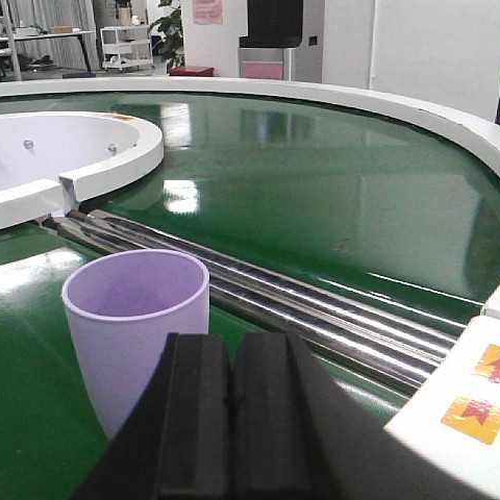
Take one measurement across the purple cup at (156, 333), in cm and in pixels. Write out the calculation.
Physical size ≈ 6.9 cm
Edges: (77, 356), (208, 319)
Size in the image = √((208 − 77)² + (356 − 319)²) = 136 px
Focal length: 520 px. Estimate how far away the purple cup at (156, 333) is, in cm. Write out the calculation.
Distance from the camera = focal length × physical size ÷ size in the image = 520 × 6.9 ÷ 136 = 26.4 cm
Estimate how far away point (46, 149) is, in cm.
107.1
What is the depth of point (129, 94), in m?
1.49
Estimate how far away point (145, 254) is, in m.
0.30
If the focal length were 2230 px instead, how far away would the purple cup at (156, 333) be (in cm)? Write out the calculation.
Distance from the camera = focal length × physical size ÷ size in the image = 2230 × 6.9 ÷ 136 = 113.1 cm
